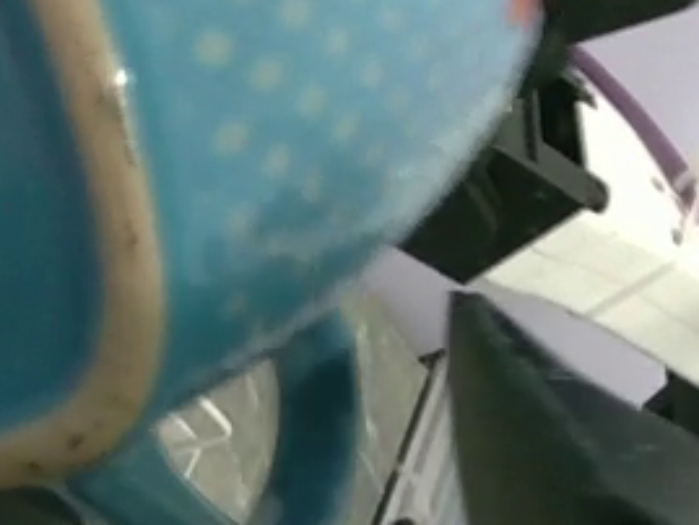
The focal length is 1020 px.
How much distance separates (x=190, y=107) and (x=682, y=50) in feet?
2.43

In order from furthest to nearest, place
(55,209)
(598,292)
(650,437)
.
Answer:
1. (598,292)
2. (650,437)
3. (55,209)

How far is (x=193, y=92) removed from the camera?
0.196ft

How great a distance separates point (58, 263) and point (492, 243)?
267mm

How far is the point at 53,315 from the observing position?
6.2cm

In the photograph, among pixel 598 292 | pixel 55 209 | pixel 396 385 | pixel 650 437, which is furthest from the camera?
pixel 396 385

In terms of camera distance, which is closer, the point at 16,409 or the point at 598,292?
the point at 16,409

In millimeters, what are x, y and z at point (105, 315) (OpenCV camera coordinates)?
(-15, 3, 61)

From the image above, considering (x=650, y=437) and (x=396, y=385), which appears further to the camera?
(x=396, y=385)

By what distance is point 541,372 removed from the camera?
0.359ft

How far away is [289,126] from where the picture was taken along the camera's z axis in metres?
0.07

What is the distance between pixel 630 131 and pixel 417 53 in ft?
0.95

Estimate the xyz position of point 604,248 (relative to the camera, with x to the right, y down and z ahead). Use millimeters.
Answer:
(81, -5, 330)

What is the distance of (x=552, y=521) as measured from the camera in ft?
0.29

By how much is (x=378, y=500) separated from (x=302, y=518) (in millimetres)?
707

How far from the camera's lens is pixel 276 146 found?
0.215 ft

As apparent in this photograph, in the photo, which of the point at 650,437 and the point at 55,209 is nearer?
the point at 55,209

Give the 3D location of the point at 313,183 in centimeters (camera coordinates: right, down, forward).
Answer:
(-0.3, -0.6, 7.0)

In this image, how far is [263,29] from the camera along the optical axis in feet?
0.21

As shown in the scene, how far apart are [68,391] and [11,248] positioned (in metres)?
0.01

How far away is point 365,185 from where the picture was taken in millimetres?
77

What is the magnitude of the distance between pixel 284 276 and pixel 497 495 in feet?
0.17

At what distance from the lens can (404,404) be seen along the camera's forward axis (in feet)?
2.94
